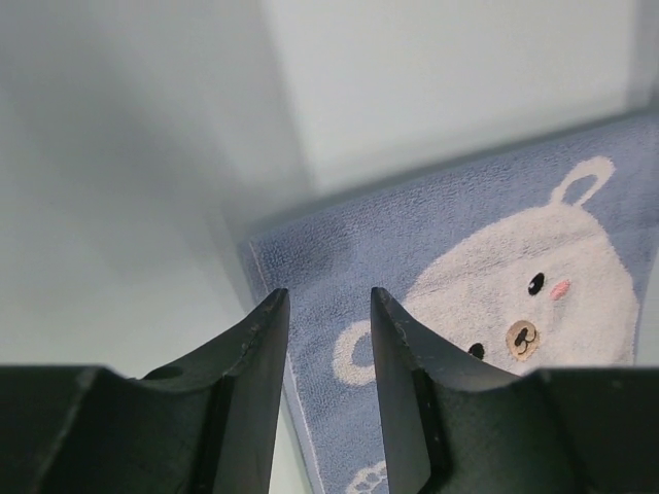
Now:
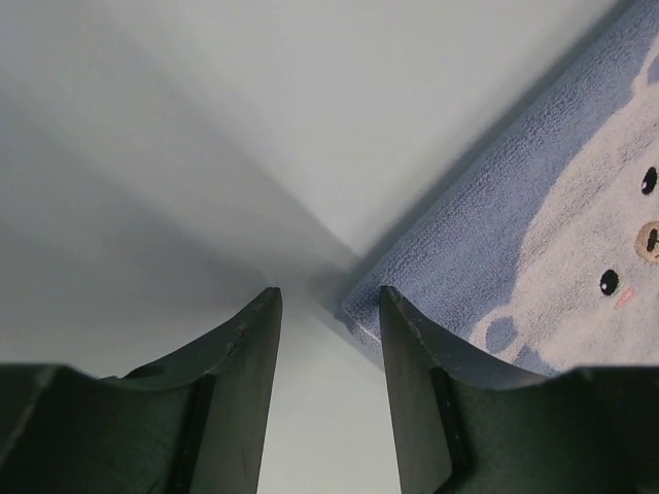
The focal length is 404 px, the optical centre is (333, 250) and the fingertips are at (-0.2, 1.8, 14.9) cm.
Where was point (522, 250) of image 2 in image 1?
[418, 280]
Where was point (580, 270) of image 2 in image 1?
[457, 329]
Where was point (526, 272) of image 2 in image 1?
[413, 301]
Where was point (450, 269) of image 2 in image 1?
[359, 261]
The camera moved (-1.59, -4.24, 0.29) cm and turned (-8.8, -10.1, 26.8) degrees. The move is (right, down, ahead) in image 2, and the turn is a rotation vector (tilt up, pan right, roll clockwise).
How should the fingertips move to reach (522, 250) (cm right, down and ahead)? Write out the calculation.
Match in image 1: (418, 280)
Lens distortion: small
Without the rotation = (418, 280) rotated by (8.8, 10.1, -26.8) degrees = (485, 158)
Shift in y = 158 - 250 = -92 px
Pixels from centre = 158 - 250 = -92 px
Depth = (focal length * move down - pixels from centre * move ahead) / shift = (404 * (-4.24) - (-92) * 0.29) / (-92) = (-1712.96 - (-26.68)) / (-92) = -1686.28 / (-92) = 18.3 cm
Right of the camera = (x - centre x) * depth / focal length = (522 - 333) * 18.3 / 404 = 8.6 cm
Down from the camera = (y - centre y) * depth / focal length = (250 - 250) * 18.3 / 404 = 0.0 cm
Offset = (right, down, depth) - fingertips = (8.6, 0.0, 18.3) - (-0.2, 1.8, 14.9) = (8.8, -1.8, 3.4) cm
Would the fingertips close on that exact spot? no
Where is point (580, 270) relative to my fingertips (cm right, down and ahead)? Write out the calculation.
Match in image 1: (457, 329)
Lens distortion: small
Without the rotation = (457, 329) rotated by (8.8, 10.1, -26.8) degrees = (547, 186)
Shift in y = 186 - 270 = -84 px
Pixels from centre = 186 - 250 = -64 px
Depth = (focal length * move down - pixels from centre * move ahead) / shift = (404 * (-4.24) - (-64) * 0.29) / (-84) = (-1712.96 - (-18.56)) / (-84) = -1694.4 / (-84) = 20.2 cm
Right of the camera ~ 12.6 cm
Down from the camera ~ 1.0 cm
Offset = (right, down, depth) - fingertips = (12.6, 1.0, 20.2) - (-0.2, 1.8, 14.9) = (12.8, -0.8, 5.3) cm
Would the fingertips close on that exact spot? no
